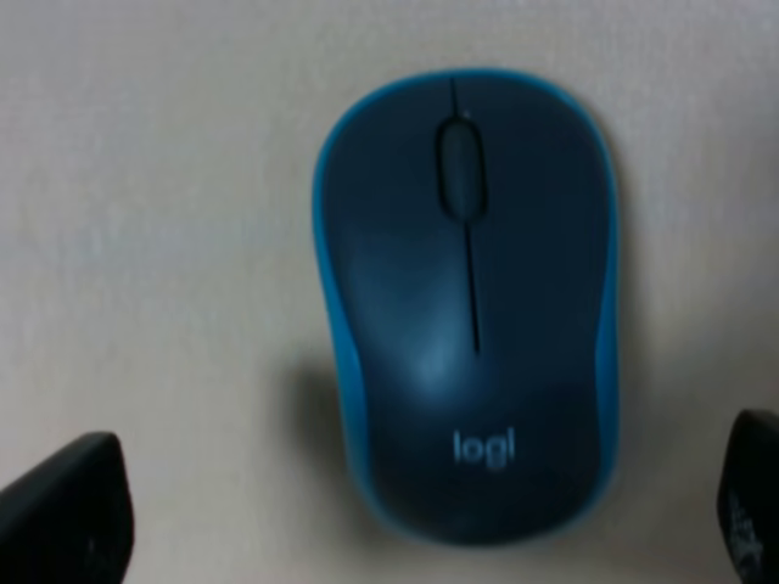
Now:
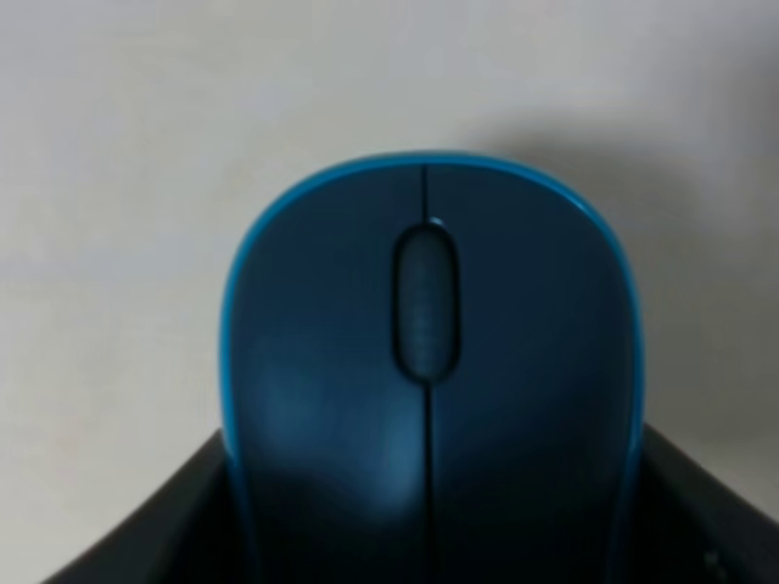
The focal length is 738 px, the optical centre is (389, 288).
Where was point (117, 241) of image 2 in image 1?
[152, 218]
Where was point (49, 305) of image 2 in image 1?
[71, 292]
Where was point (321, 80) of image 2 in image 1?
[397, 30]
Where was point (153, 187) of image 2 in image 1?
[196, 155]
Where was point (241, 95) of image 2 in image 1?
[302, 47]
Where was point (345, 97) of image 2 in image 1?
[424, 51]
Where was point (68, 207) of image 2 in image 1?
[98, 176]
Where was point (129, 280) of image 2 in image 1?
[164, 265]
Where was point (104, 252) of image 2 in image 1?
[136, 231]
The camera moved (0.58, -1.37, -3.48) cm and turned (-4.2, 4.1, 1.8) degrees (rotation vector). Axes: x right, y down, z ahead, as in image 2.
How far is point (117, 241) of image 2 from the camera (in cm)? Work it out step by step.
In image 1: (152, 218)
Lens distortion: small
With the camera's turn undone = (152, 218) rotated by (4.2, -4.1, -1.8) degrees = (87, 169)
Disparity in y = 169 - 241 = -72 px
Pixels from centre = 169 - 288 = -119 px
Depth = (focal length · move down - pixels from centre · move ahead) / disparity = (738 · (-1.37) - (-119) · (-3.48)) / (-72) = (-1011.06 - 414.12) / (-72) = -1425.18 / (-72) = 19.8 cm
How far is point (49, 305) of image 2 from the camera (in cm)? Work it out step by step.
In image 1: (71, 292)
Lens distortion: small
With the camera's turn undone = (71, 292) rotated by (4.2, -4.1, -1.8) degrees = (5, 248)
Disparity in y = 248 - 305 = -57 px
Pixels from centre = 248 - 288 = -40 px
Depth = (focal length · move down - pixels from centre · move ahead) / disparity = (738 · (-1.37) - (-40) · (-3.48)) / (-57) = (-1011.06 - 139.2) / (-57) = -1150.26 / (-57) = 20.2 cm
